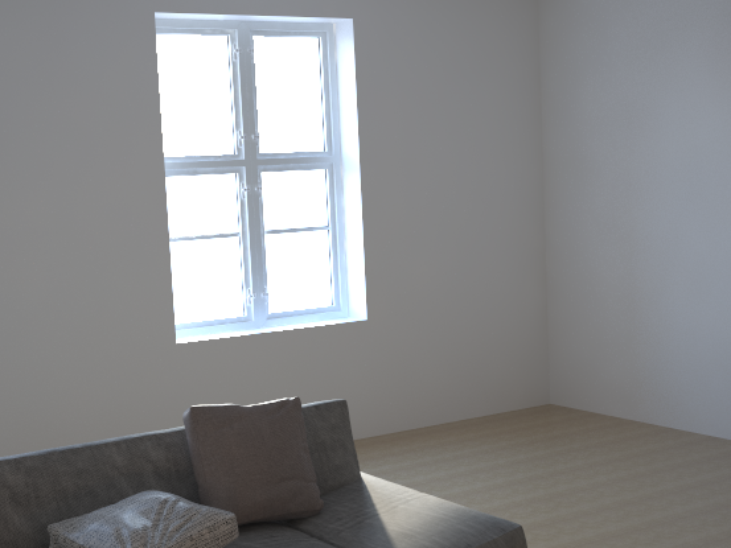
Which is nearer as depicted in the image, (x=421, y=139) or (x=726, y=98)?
(x=726, y=98)

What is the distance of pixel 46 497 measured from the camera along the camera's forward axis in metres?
3.42

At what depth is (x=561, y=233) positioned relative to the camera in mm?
7373

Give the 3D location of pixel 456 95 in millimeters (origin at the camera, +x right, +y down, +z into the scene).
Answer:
(542, -1063, 7064)

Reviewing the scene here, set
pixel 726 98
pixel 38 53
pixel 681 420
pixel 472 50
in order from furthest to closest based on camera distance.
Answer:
pixel 472 50 > pixel 681 420 > pixel 726 98 > pixel 38 53

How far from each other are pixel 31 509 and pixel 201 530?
0.55m

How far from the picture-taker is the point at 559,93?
23.9 feet

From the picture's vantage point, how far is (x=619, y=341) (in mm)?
7024

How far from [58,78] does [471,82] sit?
2.56m

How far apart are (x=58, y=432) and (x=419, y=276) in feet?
7.64

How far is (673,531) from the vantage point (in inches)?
190

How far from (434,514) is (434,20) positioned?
4085 millimetres

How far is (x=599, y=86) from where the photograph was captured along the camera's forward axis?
7.00 metres

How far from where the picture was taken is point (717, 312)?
6394 millimetres

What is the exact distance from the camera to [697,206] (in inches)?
254

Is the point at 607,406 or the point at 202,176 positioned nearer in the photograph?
the point at 202,176

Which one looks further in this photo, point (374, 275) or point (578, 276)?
point (578, 276)

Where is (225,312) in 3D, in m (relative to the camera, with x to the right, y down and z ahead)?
(-0.79, 0.22, 6.56)

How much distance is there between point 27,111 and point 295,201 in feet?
5.61

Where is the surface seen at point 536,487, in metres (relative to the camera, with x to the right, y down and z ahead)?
(0.81, 1.02, 5.58)

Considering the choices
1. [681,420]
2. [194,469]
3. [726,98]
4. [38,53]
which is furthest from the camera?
[681,420]

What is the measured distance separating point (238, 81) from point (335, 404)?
297cm

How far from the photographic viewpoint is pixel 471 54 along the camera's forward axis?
7.11m
